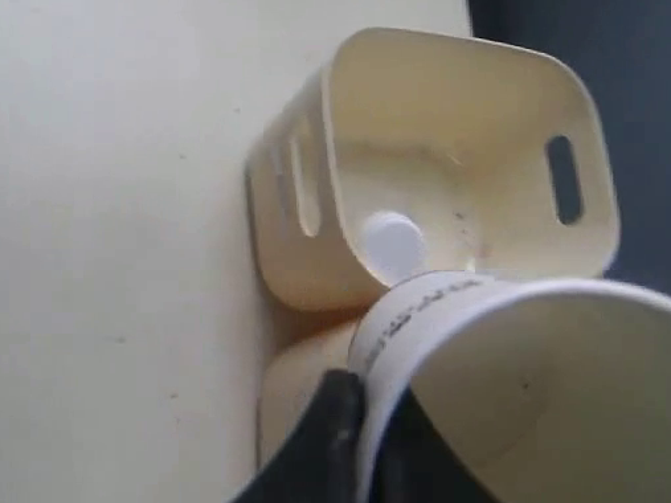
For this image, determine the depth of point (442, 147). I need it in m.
roughly 0.583 m
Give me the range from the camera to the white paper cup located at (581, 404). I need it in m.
roughly 0.155 m
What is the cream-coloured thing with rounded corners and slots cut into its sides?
It is an open storage bin with handle holes.
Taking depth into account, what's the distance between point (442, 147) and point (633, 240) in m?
roughly 0.328 m
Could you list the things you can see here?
I can see a white cup, cream bins, a small round white object in one of them, dark gripper fingers and a pale surface.
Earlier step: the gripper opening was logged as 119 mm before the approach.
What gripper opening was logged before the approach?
The gripper opening was logged as 119 mm.
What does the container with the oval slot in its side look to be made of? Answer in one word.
Plastic
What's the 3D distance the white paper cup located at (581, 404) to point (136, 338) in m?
roughly 0.332 m
